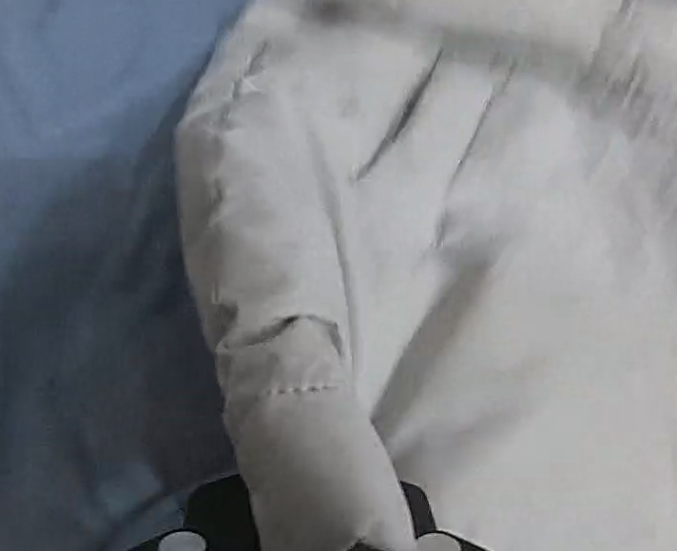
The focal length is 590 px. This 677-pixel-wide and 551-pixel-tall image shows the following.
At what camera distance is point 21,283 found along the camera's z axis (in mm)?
228

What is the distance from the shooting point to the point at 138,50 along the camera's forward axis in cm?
32.6

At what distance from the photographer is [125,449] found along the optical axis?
20.5 cm

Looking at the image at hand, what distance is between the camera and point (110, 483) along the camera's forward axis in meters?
0.196

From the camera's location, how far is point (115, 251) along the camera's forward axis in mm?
252

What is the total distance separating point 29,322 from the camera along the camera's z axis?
220 millimetres

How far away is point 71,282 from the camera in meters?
0.236

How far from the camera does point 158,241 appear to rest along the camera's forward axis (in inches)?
10.22

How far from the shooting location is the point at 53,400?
207 millimetres
